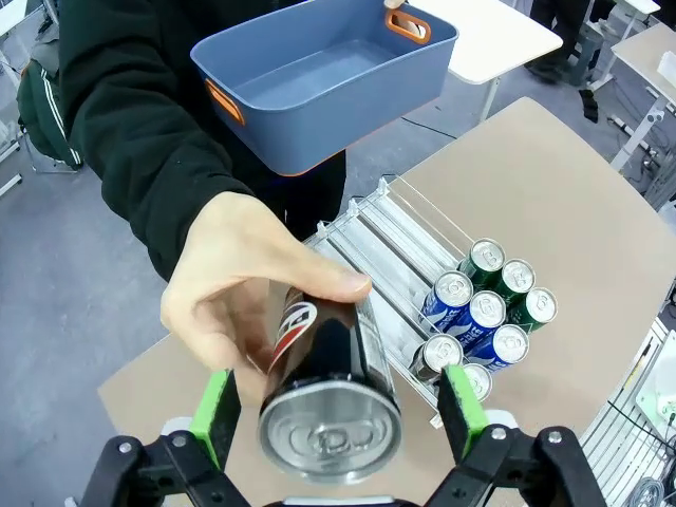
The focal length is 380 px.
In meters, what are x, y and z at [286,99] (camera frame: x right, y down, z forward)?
(-0.065, -0.191, 0.438)

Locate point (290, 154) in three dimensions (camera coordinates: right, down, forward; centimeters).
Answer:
(-4.8, -10.0, 36.6)

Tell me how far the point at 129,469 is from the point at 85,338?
1.80 meters

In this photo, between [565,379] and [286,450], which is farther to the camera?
[565,379]

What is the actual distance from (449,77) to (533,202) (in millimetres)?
1899

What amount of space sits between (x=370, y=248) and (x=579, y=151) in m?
0.61

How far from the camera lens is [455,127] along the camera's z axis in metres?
2.05

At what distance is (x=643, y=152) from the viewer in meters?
2.00

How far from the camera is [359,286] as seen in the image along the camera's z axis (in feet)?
0.68

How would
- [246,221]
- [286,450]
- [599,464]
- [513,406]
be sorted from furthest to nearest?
[599,464], [513,406], [246,221], [286,450]

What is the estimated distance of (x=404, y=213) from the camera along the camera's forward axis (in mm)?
693

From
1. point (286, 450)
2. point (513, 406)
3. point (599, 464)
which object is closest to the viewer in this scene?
point (286, 450)

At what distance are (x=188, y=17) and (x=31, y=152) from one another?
251.9cm

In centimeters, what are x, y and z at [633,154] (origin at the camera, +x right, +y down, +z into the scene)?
(200.5, -68.8, 197.9)

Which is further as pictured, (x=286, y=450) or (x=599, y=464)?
(x=599, y=464)

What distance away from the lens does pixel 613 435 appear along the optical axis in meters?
0.61

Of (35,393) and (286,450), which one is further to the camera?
(35,393)

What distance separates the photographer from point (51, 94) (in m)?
1.34

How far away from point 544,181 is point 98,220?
2.00m

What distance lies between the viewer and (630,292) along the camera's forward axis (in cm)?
62.5

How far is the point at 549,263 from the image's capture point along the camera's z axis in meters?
0.65

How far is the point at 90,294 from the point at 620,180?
2098mm

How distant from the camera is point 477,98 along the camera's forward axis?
7.089ft
